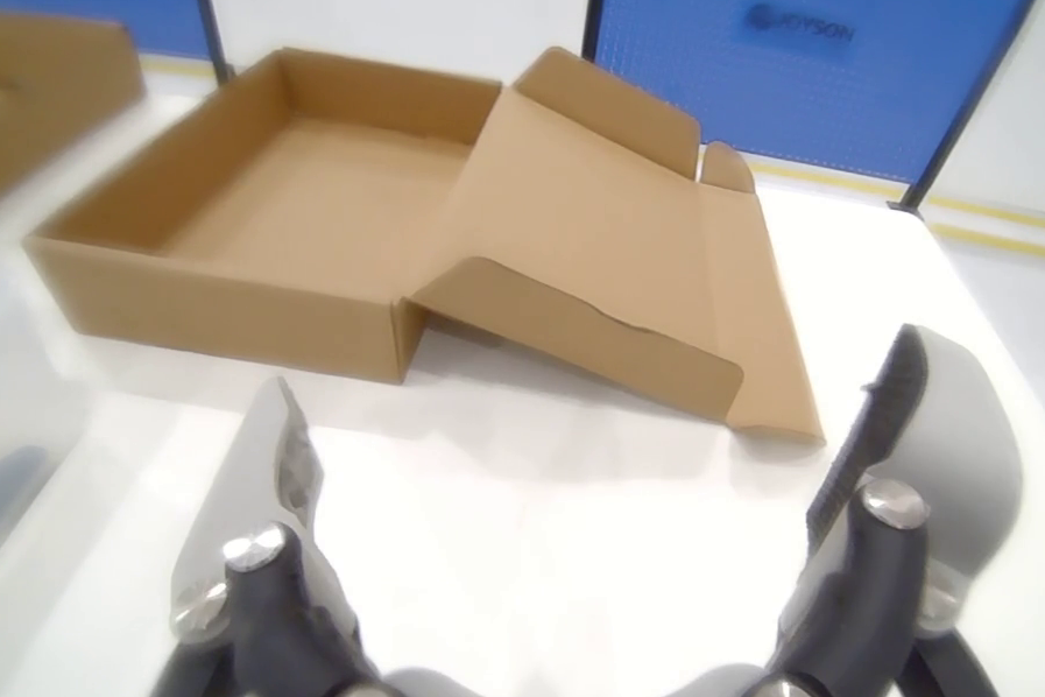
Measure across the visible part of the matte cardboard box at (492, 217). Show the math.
Physical span ≈ 48.9 cm
Edge pixels: (124, 166), (773, 256)
Span in the image = √((773 − 124)² + (256 − 166)²) = 655 px
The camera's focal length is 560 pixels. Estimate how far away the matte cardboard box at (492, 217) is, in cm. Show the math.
Distance = focal length × physical span / span in the image = 560 × 48.9 / 655 = 41.8 cm
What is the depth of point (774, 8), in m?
2.017
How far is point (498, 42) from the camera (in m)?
2.162
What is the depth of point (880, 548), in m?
0.076
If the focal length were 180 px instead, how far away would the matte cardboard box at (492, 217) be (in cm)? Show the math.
Distance = focal length × physical span / span in the image = 180 × 48.9 / 655 = 13.4 cm
